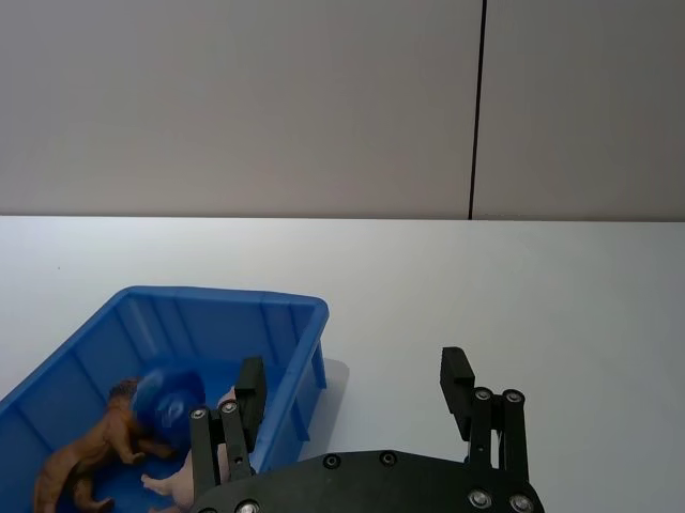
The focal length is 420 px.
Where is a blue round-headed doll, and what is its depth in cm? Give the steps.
Location: (160, 401)
Opposite edges: (154, 436), (182, 367)
Size in pixels = sqrt((182 - 154)^2 + (436 - 367)^2) = 74 px
Physical size ≈ 4.8 cm
Distance from the camera = focal length * physical size / size in pixels = 420 * 4.8 / 74 = 27.2 cm
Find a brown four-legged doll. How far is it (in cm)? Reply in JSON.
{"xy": [90, 455], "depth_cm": 26.6}
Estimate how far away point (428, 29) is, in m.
0.428
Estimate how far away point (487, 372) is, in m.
0.327
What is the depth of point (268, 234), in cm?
54.5
